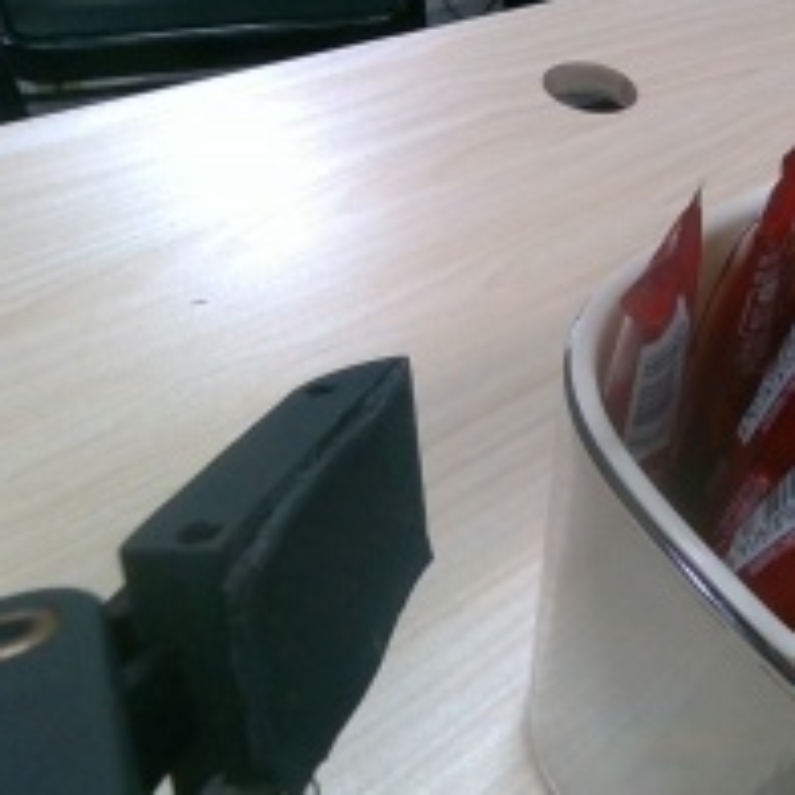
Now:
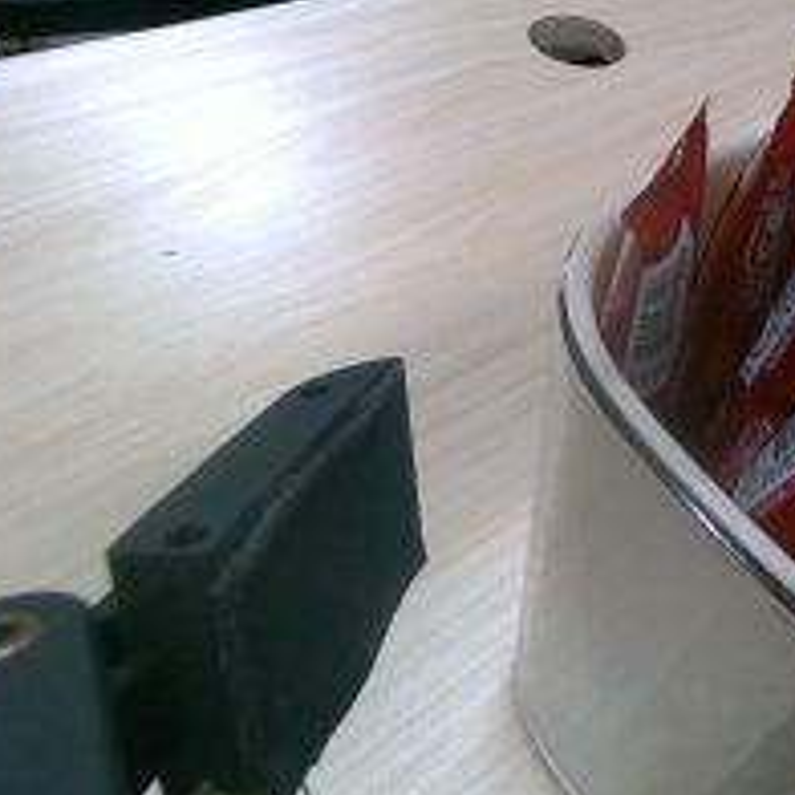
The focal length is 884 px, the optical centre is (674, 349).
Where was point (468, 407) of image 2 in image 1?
[483, 450]
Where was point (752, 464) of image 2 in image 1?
[748, 519]
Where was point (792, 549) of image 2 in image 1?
[779, 609]
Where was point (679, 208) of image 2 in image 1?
[674, 289]
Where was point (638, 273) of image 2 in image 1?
[637, 350]
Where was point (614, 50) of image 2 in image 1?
[626, 95]
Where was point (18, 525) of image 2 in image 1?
[55, 568]
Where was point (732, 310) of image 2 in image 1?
[728, 373]
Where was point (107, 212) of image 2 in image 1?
[140, 263]
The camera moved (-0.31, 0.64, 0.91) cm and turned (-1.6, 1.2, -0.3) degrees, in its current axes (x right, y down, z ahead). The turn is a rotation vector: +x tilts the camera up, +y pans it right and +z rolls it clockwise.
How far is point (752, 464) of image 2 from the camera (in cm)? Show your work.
Match in image 1: (748, 519)
Lens distortion: small
Without the rotation = (748, 519) rotated by (1.6, -1.2, 0.3) degrees = (728, 494)
Disparity in y = 494 - 464 = 30 px
Pixels from centre = 494 - 349 = 145 px
Depth = (focal length * move down - pixels from centre * move ahead) / disparity = (884 * 0.64 - 145 * 0.91) / 30 = (565.76 - 131.95) / 30 = 433.81 / 30 = 14.5 cm
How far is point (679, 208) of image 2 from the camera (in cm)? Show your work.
Match in image 1: (674, 289)
Lens distortion: small
Without the rotation = (674, 289) rotated by (1.6, -1.2, 0.3) degrees = (656, 264)
Disparity in y = 264 - 208 = 56 px
Pixels from centre = 264 - 349 = -85 px
Depth = (focal length * move down - pixels from centre * move ahead) / disparity = (884 * 0.64 - (-85) * 0.91) / 56 = (565.76 - (-77.35)) / 56 = 643.11 / 56 = 11.5 cm
